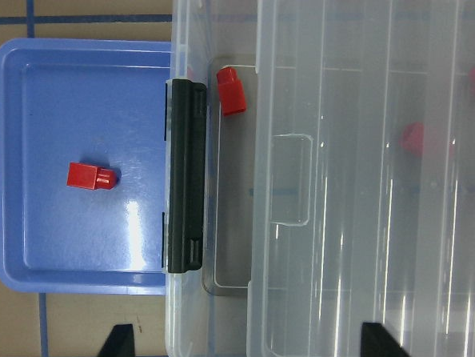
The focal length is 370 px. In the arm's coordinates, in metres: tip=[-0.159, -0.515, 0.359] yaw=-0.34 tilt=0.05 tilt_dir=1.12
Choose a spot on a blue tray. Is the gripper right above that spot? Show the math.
Blue tray: pixel (76, 100)
Where the gripper would land: (229, 219)
Error right in the image ≈ -0.208 m
Error up in the image ≈ 0.165 m
Image right, in the arm's axes = (cos(yaw), sin(yaw)) = (cos(-0.34), sin(-0.34)) = (0.943, -0.333)
Image up, in the arm's axes = (-sin(yaw), cos(yaw)) = (0.333, 0.943)
Move = error right * image right + error up * image up = -0.208 * (0.943, -0.333) + 0.165 * (0.333, 0.943) = (-0.141, 0.225) m
New position = tip + move = (-0.159, -0.515) + (-0.141, 0.225) = (-0.300, -0.290) m
Distance to move = sqrt((-0.141)^2 + 0.225^2) = 0.266 m
Lined up (within 0.02 m)? 0.266 >= 0.02, so no
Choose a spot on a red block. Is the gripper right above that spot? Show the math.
Red block: pixel (86, 176)
Where the gripper would land: (229, 219)
Error right in the image ≈ -0.185 m
Error up in the image ≈ 0.062 m
Image right, in the arm's axes = (cos(yaw), sin(yaw)) = (cos(-0.34), sin(-0.34)) = (0.943, -0.333)
Image up, in the arm's axes = (-sin(yaw), cos(yaw)) = (0.333, 0.943)
Move = error right * image right + error up * image up = -0.185 * (0.943, -0.333) + 0.062 * (0.333, 0.943) = (-0.154, 0.120) m
New position = tip + move = (-0.159, -0.515) + (-0.154, 0.120) = (-0.313, -0.395) m
Distance to move = sqrt((-0.154)^2 + 0.120^2) = 0.195 m
Lined up (within 0.02 m)? 0.195 >= 0.02, so no
